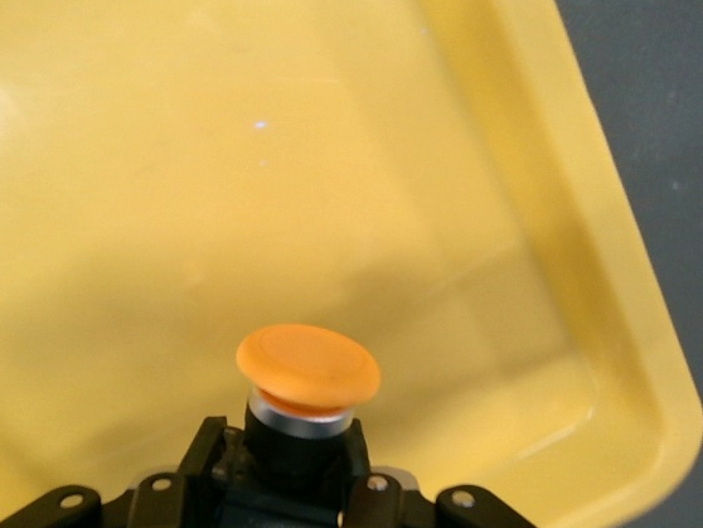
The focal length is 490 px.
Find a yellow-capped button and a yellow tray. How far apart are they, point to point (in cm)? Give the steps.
Yellow-capped button: at (309, 369), depth ≈ 12.2 cm
Yellow tray: at (194, 161), depth ≈ 16.1 cm
Gap in the image plane ≈ 7.2 cm
Depth gap = 16.1 − 12.2 = 3.9 cm
Distance = √(gap in the image plane² + depth gap²) = √(7.2² + 3.9²) = 8.2 cm
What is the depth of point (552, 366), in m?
0.20
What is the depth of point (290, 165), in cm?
16.4
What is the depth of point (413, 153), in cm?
16.5
